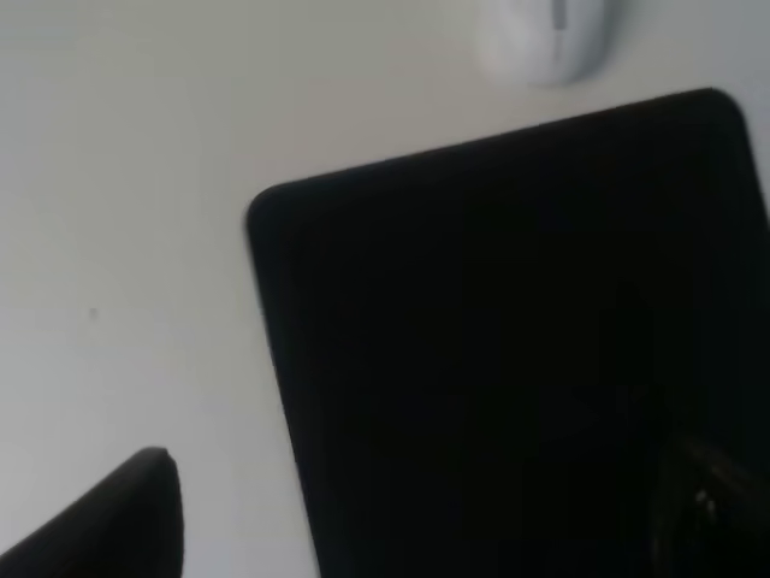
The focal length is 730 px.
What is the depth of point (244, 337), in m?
0.319
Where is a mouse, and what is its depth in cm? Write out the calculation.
Pixel: (552, 36)
Edges: (483, 42), (609, 42)
Span in the image = 609 - 483 = 126 px
Physical span ≈ 6.0 cm
Distance from the camera = focal length · physical span / span in the image = 730 · 6.0 / 126 = 34.8 cm
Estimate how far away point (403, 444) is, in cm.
31.6
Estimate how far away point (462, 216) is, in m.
0.330
